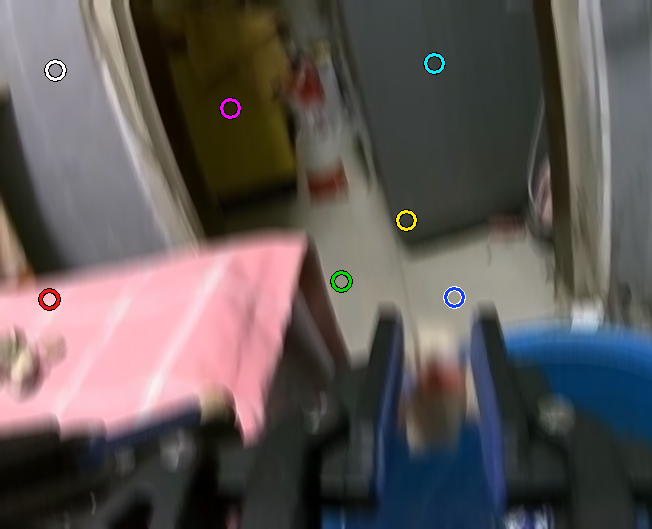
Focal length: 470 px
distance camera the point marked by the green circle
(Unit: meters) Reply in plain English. The photo places the point marked by the green circle at a depth of 1.229 m.
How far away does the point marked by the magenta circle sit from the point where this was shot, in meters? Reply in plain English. In this image, the depth of the point marked by the magenta circle is roughly 1.571 m.
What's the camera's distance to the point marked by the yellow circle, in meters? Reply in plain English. In this image, the depth of the point marked by the yellow circle is roughly 1.147 m.
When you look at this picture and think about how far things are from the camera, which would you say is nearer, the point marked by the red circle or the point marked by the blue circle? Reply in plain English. In this photo, of the point marked by the red circle and the point marked by the blue circle, the one closer to the camera is the point marked by the red circle.
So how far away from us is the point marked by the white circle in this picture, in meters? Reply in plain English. The point marked by the white circle has a depth from the camera of 0.622 m.
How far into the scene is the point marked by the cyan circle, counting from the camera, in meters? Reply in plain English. The distance from the camera to the point marked by the cyan circle is 0.933 m.
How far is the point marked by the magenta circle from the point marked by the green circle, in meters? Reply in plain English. From the point marked by the magenta circle to the point marked by the green circle it is 0.784 m.
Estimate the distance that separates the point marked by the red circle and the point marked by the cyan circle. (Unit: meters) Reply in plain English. From the point marked by the red circle to the point marked by the cyan circle it is 0.876 m.
